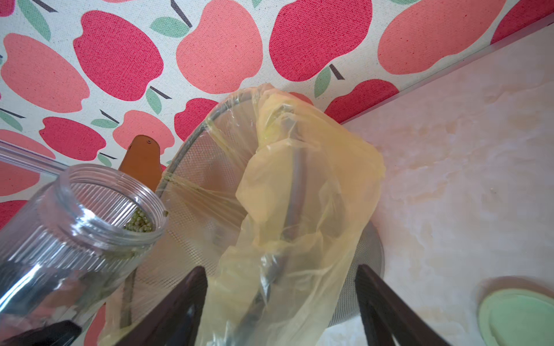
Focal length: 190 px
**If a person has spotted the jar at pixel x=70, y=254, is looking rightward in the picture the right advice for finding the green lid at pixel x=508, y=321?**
yes

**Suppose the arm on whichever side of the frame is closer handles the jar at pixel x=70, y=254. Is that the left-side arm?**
yes

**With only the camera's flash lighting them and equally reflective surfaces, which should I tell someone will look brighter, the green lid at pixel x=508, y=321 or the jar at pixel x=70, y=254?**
the jar

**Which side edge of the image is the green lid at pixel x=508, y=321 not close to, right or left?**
left

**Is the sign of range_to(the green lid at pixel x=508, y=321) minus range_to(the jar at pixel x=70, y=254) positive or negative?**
positive

